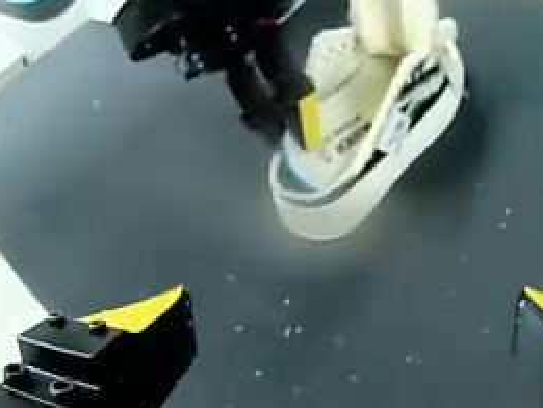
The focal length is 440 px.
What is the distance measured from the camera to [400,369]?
10.55 inches

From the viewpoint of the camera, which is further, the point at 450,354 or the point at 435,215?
the point at 435,215

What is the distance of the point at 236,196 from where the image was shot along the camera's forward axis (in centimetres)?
38.6

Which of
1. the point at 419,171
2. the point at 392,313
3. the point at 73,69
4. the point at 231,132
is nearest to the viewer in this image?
the point at 392,313

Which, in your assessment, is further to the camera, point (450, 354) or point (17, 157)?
point (17, 157)

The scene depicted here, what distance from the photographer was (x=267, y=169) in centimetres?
39.8

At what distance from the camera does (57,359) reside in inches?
2.94

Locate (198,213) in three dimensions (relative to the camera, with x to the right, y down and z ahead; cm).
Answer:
(-6.4, 0.9, 38.3)

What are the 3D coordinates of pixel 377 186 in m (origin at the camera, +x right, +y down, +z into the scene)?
(0.081, -0.013, 0.328)

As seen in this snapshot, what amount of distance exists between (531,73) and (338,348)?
0.360m

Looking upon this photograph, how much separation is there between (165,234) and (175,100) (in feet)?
0.602

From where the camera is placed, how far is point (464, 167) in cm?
35.2

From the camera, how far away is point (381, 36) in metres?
0.354

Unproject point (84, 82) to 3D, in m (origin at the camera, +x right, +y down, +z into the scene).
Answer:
(-0.270, -0.159, 0.564)

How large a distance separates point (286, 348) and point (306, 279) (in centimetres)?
5.6

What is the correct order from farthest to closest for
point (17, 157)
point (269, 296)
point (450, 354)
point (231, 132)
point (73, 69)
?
1. point (73, 69)
2. point (17, 157)
3. point (231, 132)
4. point (269, 296)
5. point (450, 354)

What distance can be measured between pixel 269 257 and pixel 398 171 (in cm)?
12.2

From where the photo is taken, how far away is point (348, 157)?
1.089 ft

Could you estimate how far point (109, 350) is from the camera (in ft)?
0.255

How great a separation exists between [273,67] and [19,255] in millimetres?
318

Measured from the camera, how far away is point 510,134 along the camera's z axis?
14.32 inches

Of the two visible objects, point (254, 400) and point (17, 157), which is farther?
point (17, 157)

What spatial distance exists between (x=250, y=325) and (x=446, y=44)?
293 millimetres
